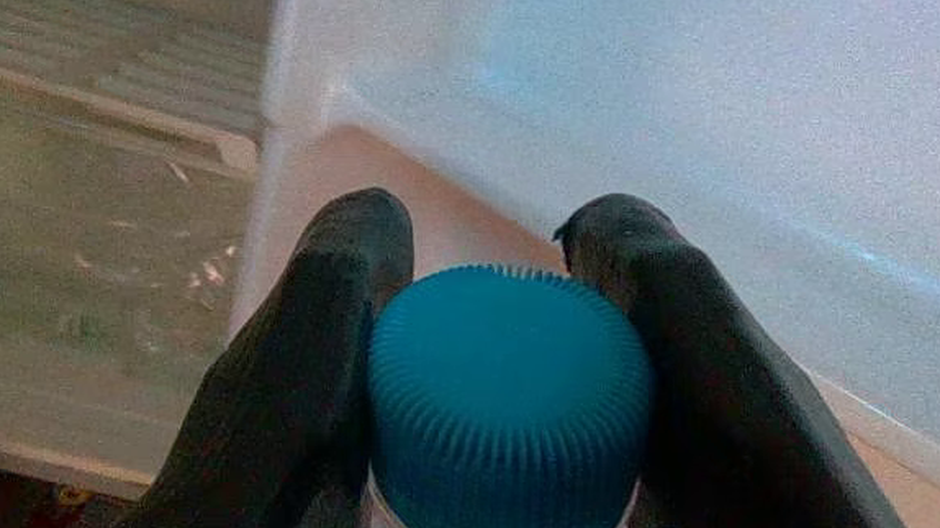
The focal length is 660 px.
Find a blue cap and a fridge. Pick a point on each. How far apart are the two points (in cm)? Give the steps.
Blue cap: at (513, 381), depth ≈ 6.5 cm
Fridge: at (207, 87), depth ≈ 49.9 cm
Gap across the image ≈ 20.6 cm
Depth gap = 49.9 − 6.5 = 43.4 cm
Total distance = √(gap across the image² + depth gap²) = √(20.6² + 43.4²) = 48.0 cm
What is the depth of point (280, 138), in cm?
20.2
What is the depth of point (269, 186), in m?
0.211
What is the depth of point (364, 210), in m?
0.088
